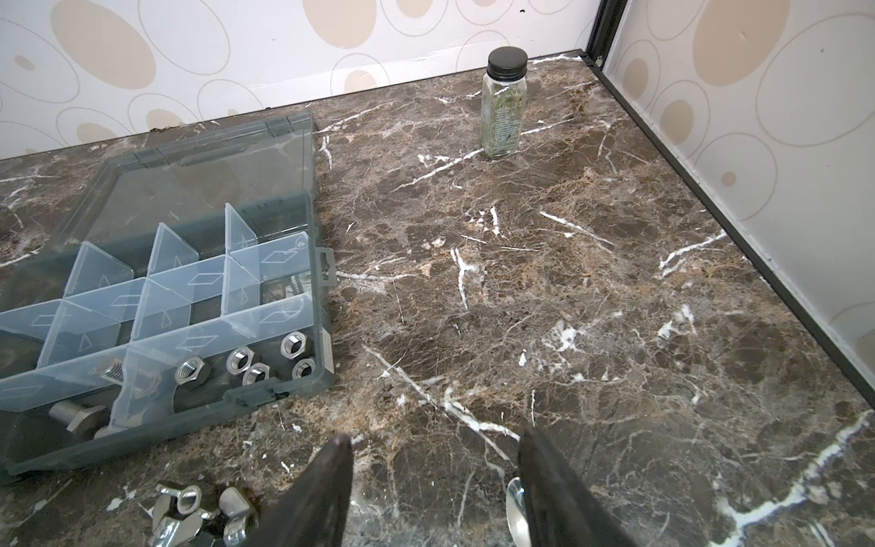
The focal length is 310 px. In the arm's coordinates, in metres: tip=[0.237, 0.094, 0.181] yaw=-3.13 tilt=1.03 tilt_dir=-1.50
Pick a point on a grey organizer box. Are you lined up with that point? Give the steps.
Grey organizer box: at (324, 303)
Where the gripper would land, going straight down: (458, 463)
Error right in the image ≈ -0.117 m
Error up in the image ≈ 0.119 m
Image right, in the arm's axes = (cos(yaw), sin(yaw)) = (cos(-3.13), sin(-3.13)) = (-1.000, -0.012)
Image up, in the arm's axes = (-sin(yaw), cos(yaw)) = (0.012, -1.000)
Move = error right × image right + error up × image up = -0.117 × (-1.000, -0.012) + 0.119 × (0.012, -1.000) = (0.118, -0.118) m
Target = tip + move = (0.237, 0.094) + (0.118, -0.118) = (0.355, -0.024) m
Length of the move = √(0.118² + (-0.118)²) = 0.167 m
Lined up (within 0.02 m)? 0.167 ≥ 0.02, so no
